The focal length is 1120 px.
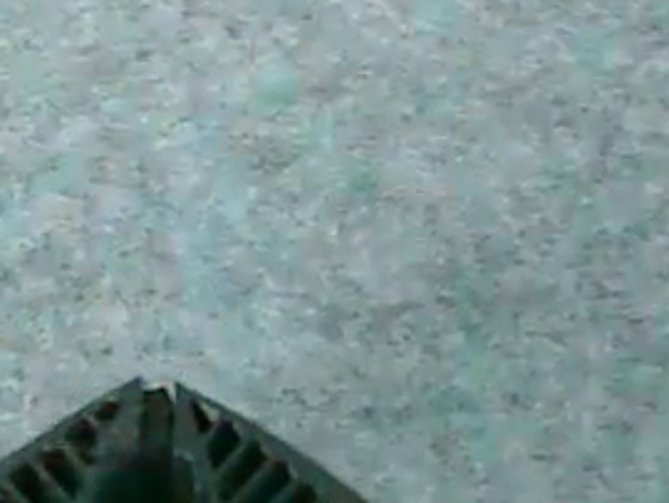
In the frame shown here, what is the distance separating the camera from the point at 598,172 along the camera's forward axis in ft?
0.737

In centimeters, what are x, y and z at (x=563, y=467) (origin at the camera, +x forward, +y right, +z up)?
(20.1, 4.0, -3.8)

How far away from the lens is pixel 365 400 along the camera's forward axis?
205mm

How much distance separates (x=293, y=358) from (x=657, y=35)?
0.326 feet

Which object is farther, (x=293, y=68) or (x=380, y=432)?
(x=293, y=68)

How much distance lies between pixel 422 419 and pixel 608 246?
0.161 ft

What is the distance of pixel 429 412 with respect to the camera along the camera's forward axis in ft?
0.671

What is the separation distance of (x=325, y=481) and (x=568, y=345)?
106 mm

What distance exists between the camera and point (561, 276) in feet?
0.708

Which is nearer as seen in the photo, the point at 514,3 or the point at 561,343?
the point at 561,343

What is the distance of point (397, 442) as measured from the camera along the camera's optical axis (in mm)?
202

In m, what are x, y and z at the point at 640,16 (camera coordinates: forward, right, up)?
(0.239, 0.061, 0.047)

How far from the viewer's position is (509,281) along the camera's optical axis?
0.705 feet

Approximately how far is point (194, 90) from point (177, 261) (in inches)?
1.51

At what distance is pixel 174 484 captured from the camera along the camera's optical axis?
125 millimetres

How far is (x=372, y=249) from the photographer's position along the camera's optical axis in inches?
8.54

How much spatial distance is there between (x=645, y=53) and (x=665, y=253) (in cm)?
4.3

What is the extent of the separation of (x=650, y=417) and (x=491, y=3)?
0.090 metres

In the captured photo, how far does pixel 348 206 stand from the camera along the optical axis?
0.221 meters

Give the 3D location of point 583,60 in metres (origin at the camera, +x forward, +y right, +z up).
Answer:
(0.235, 0.049, 0.038)
